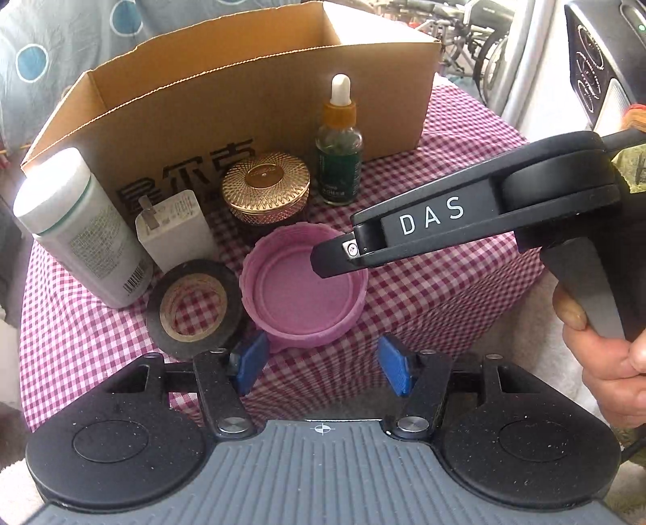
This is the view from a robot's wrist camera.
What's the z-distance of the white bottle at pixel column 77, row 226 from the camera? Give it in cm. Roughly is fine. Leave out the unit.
11

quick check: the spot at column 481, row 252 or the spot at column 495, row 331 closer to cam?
spot at column 481, row 252

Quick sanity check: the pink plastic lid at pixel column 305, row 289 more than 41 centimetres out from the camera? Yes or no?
no

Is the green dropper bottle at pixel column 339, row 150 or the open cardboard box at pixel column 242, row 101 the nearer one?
open cardboard box

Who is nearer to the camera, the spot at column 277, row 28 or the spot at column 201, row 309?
spot at column 201, row 309

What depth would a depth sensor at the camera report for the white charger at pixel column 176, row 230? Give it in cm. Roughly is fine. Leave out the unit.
15

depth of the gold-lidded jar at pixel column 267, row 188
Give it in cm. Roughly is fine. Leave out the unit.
17

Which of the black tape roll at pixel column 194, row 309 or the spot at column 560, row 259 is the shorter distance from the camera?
spot at column 560, row 259

